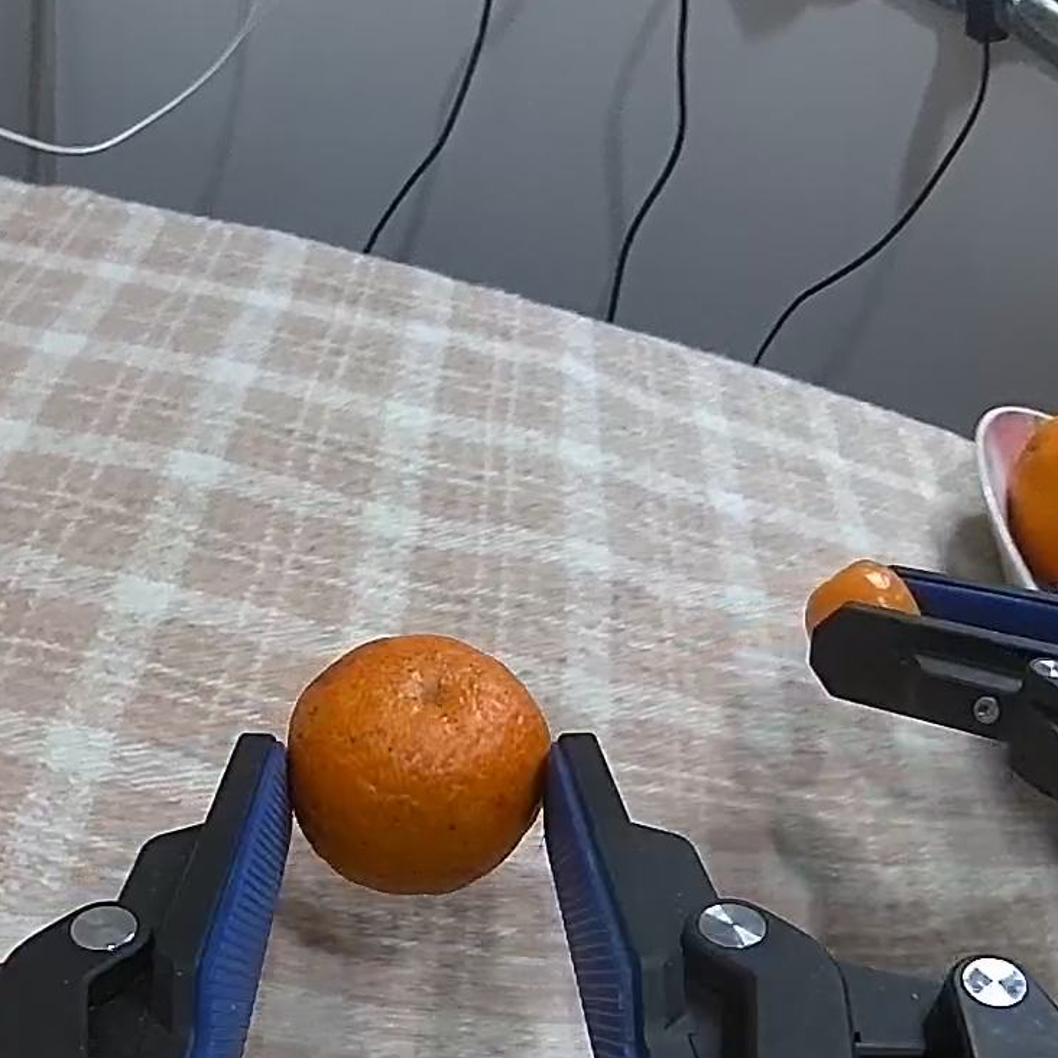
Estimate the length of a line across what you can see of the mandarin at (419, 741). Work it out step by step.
Real size ≈ 3.6 cm
Edges: (419, 635), (419, 895)
Apparent size = 895 − 635 = 260 px
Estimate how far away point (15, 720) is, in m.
0.150
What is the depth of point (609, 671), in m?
0.195
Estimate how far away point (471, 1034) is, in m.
0.133
